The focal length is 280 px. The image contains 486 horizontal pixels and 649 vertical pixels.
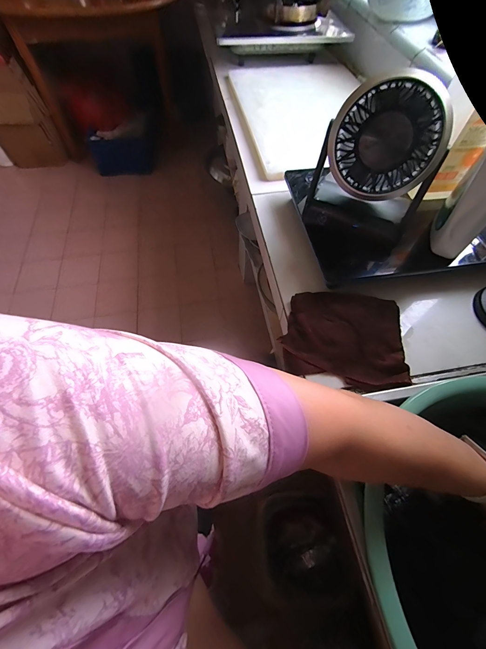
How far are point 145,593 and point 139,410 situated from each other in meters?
0.172

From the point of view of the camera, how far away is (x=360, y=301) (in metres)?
0.454

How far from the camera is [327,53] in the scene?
955 mm

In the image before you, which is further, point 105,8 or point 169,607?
point 105,8

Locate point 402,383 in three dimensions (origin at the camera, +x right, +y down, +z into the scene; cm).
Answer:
(22.6, 8.4, 40.1)

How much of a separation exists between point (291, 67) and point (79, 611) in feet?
4.246

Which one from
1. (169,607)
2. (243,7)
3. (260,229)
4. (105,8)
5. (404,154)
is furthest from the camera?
(105,8)

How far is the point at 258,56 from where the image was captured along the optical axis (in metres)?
0.926

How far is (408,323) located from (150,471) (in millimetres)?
446

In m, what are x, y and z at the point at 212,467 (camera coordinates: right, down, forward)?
(-0.017, 0.082, 0.164)

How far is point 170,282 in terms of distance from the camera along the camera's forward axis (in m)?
1.586

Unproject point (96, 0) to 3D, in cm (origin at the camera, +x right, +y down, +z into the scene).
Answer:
(-74.4, -164.1, 143.9)

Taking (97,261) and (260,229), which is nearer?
(260,229)

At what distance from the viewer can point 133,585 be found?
196 millimetres

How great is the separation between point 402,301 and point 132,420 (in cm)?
46.7

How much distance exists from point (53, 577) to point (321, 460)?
184mm

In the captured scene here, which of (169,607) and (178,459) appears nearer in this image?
(178,459)

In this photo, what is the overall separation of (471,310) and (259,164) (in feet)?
1.687

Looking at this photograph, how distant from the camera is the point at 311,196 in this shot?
0.482 metres

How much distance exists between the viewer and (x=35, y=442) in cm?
10.9

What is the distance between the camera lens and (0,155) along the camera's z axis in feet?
6.565

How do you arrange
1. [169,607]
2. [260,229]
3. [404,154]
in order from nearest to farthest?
[169,607], [404,154], [260,229]

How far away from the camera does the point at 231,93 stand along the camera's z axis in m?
0.842
